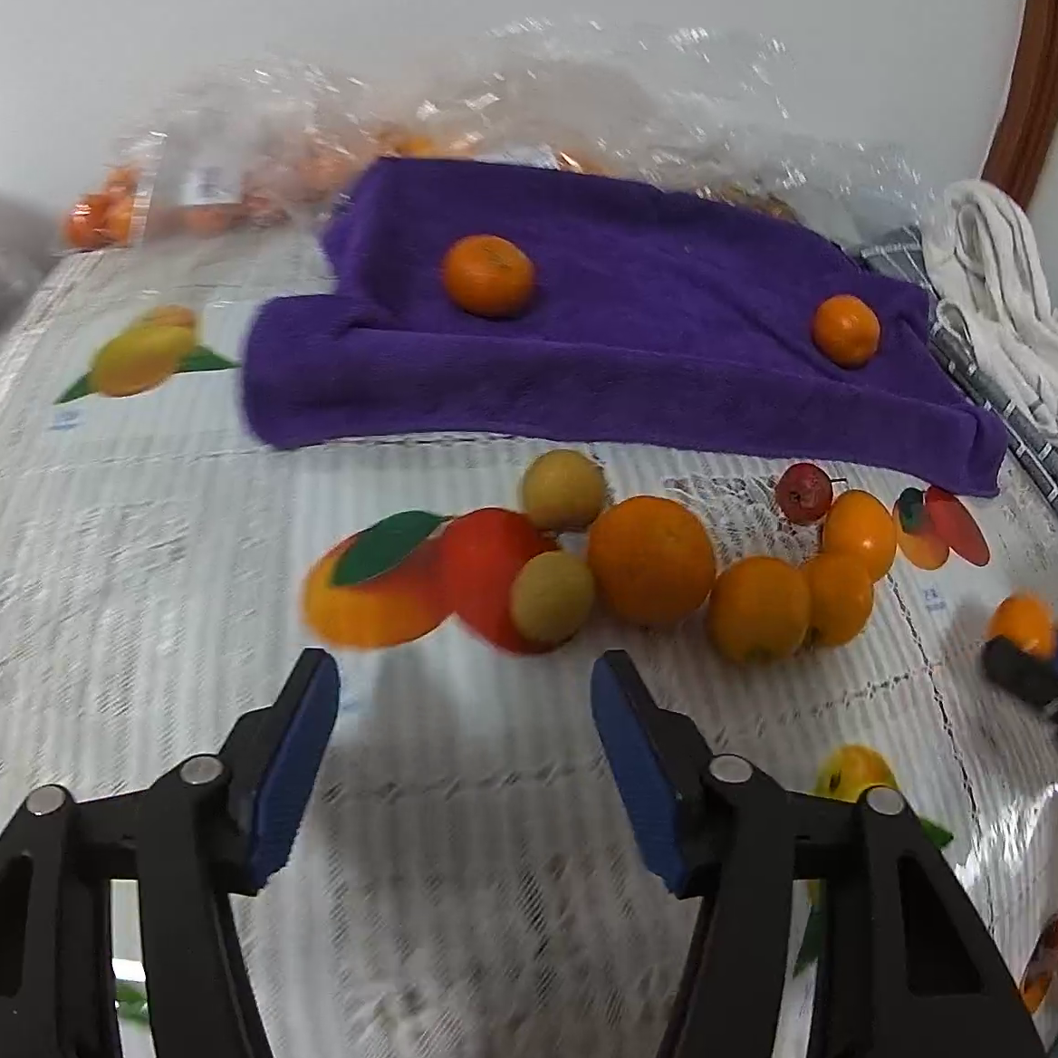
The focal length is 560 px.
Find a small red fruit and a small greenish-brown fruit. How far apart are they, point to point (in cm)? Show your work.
Small red fruit: at (803, 493), depth ≈ 18.7 cm
Small greenish-brown fruit: at (562, 493), depth ≈ 17.0 cm
Gap in the image plane ≈ 10.1 cm
Depth gap = 18.7 - 17.0 = 1.7 cm
Distance = √(gap in the image plane² + depth gap²) = √(10.1² + 1.7²) = 10.2 cm
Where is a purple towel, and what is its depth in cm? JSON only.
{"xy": [667, 322], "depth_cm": 26.2}
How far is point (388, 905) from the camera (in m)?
0.112
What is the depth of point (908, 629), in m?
0.171
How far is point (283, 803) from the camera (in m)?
0.074
